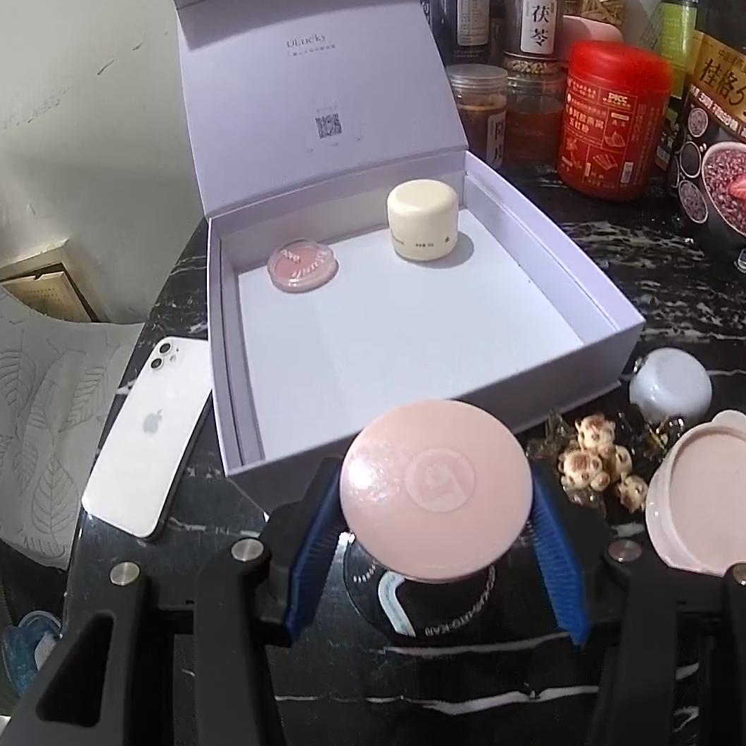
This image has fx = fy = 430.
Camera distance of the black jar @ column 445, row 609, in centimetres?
Maybe 15.4 cm.
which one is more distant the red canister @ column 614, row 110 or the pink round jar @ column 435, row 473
My answer is the red canister.
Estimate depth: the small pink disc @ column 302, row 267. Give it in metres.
Approximately 0.316 m.
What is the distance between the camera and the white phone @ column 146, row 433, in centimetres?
Looks like 23.0 cm.
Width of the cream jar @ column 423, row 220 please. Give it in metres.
Probably around 0.052 m.
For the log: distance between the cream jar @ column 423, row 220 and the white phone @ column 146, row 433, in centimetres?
Looks like 24.2 cm.
